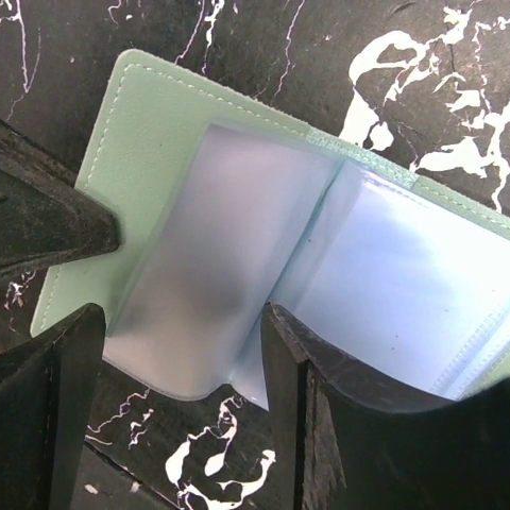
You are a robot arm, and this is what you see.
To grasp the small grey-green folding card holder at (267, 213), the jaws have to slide right.
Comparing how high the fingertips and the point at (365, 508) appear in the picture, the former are higher.
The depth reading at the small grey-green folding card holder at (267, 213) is 139 mm.
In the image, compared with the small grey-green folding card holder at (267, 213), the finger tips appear lower.
